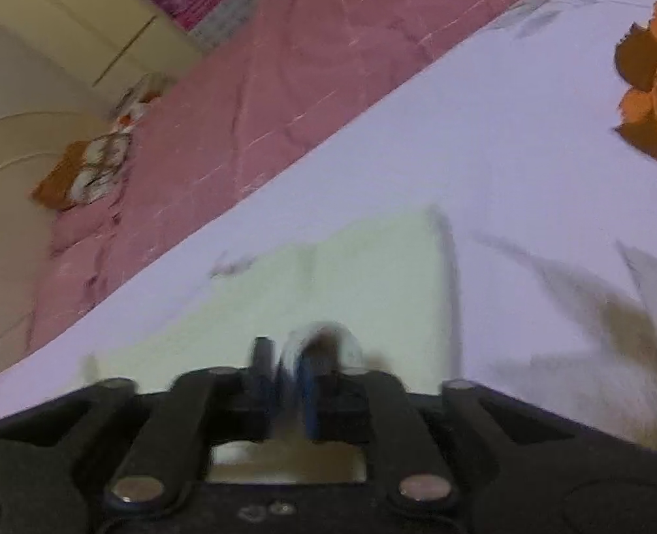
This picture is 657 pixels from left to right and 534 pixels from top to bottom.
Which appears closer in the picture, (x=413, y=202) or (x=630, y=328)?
(x=630, y=328)

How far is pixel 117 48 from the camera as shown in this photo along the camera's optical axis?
2.086m

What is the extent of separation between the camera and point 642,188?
0.501ft

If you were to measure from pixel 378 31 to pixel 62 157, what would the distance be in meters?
1.534

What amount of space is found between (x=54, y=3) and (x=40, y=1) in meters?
0.080

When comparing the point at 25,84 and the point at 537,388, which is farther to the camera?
the point at 25,84

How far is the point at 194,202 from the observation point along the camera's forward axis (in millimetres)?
1101

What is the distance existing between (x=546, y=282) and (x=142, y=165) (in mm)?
1588

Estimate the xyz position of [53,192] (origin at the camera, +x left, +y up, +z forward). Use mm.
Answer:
(1052, 279, 1658)

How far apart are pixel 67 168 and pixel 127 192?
0.459 m

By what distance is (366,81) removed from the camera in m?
0.805

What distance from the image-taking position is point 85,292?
131.1cm

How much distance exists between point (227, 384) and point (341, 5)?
3.706 ft

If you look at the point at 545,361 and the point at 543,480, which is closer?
the point at 543,480

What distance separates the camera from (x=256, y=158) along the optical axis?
3.100ft

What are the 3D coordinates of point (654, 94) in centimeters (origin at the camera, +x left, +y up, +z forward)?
(-13.7, 6.8, 16.1)

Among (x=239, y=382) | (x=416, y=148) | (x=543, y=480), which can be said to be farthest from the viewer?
(x=416, y=148)

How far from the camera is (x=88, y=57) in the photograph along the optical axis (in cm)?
208.9

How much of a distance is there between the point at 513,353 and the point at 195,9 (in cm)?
232.8

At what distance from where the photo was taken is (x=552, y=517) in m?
0.053

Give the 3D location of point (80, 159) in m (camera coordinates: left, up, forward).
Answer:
(0.990, 0.427, 1.753)

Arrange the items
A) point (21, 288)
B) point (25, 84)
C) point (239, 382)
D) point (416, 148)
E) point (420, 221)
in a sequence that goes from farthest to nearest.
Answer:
point (25, 84) → point (21, 288) → point (416, 148) → point (420, 221) → point (239, 382)

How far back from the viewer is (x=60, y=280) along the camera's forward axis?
4.694ft
